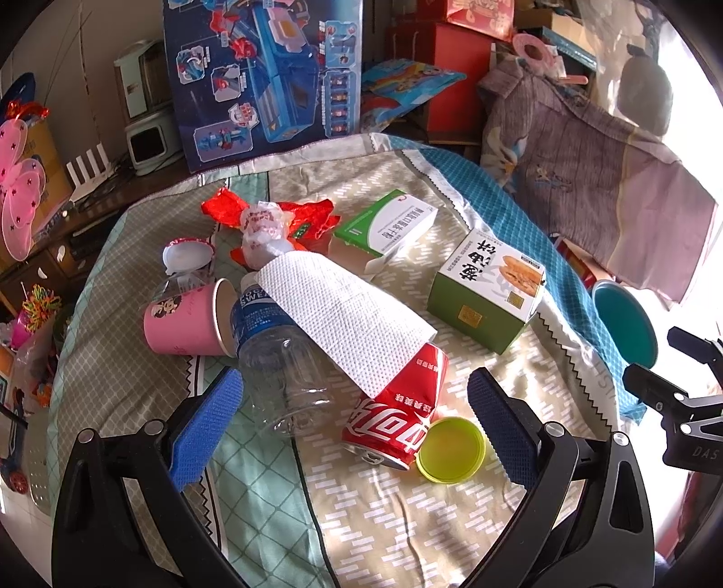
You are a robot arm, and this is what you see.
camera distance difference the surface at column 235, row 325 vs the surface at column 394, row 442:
58 mm
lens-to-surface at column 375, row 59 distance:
708 mm
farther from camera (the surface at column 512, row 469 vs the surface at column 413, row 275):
The surface at column 413, row 275
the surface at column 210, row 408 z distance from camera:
79 mm
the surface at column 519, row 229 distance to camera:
408 mm
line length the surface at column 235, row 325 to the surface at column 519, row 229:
452 mm
